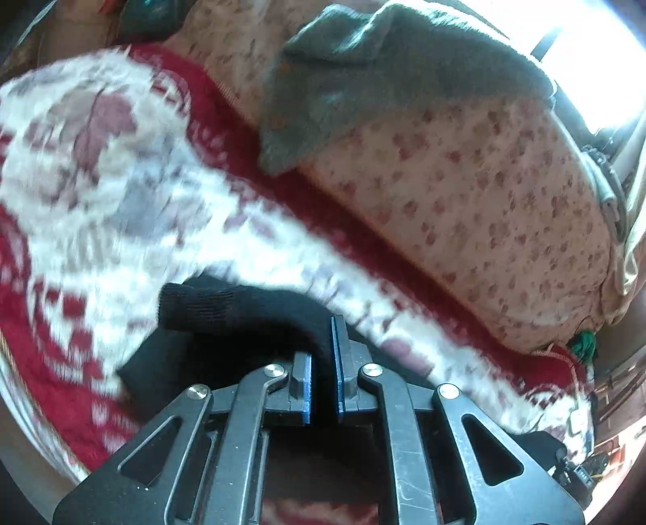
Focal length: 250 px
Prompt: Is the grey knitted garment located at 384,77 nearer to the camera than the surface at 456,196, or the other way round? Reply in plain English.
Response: The closer one is the grey knitted garment located at 384,77.

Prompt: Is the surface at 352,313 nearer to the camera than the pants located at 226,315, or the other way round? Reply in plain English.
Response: The closer one is the pants located at 226,315.

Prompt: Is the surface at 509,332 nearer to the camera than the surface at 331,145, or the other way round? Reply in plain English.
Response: The closer one is the surface at 331,145.

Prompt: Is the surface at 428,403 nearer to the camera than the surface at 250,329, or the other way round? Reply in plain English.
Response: The closer one is the surface at 428,403.

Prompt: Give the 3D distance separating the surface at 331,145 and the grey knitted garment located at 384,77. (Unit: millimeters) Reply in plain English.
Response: Roughly 165mm.

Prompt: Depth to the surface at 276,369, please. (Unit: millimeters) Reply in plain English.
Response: About 80mm.

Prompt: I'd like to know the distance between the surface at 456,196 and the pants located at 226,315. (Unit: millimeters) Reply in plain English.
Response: roughly 454mm

